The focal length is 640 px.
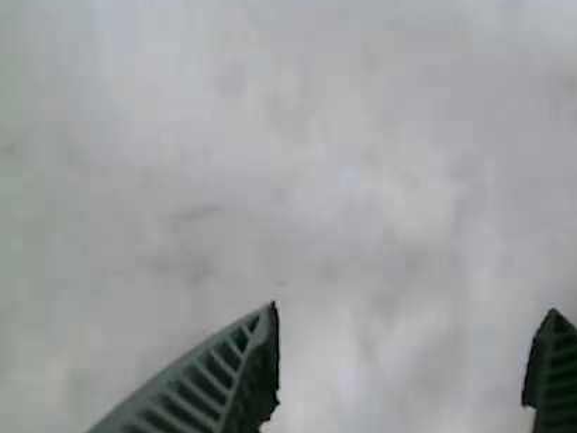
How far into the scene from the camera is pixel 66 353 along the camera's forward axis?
14.4 cm

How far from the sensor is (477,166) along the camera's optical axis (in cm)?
12.9

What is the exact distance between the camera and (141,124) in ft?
0.440

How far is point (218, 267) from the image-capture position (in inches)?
5.40

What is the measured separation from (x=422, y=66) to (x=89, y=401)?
10.2 cm

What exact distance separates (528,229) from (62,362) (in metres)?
0.104

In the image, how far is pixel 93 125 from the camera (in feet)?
0.443

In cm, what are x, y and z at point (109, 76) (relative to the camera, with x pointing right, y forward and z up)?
(-3.7, 13.3, 2.9)

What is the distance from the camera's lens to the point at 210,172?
134 mm

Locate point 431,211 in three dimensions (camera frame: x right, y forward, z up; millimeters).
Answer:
(29, 131, 1)

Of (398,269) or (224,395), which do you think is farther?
(398,269)

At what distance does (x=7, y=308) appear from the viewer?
0.470 feet

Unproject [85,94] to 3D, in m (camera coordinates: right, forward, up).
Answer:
(-0.042, 0.134, 0.025)

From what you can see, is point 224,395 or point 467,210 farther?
point 467,210

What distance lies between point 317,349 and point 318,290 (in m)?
0.013

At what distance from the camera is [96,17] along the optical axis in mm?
132

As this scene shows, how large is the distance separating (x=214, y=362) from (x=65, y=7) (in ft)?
0.259

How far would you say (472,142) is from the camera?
0.422ft

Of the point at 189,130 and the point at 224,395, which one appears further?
the point at 189,130

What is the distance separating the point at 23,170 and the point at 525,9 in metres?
0.108

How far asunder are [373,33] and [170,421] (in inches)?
3.21
